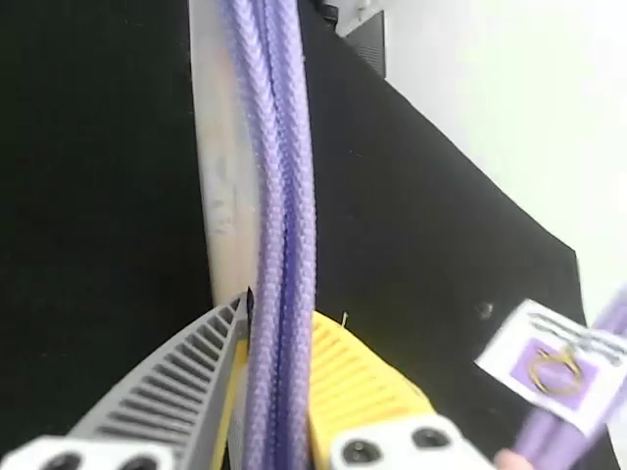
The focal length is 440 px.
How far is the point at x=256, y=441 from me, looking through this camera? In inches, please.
3.9in

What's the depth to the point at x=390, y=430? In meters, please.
0.081m

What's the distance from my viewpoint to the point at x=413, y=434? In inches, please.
3.2in

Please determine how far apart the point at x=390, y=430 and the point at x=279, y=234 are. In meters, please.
0.053m

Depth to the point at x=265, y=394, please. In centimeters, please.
10.1cm

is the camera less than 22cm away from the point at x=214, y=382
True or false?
true

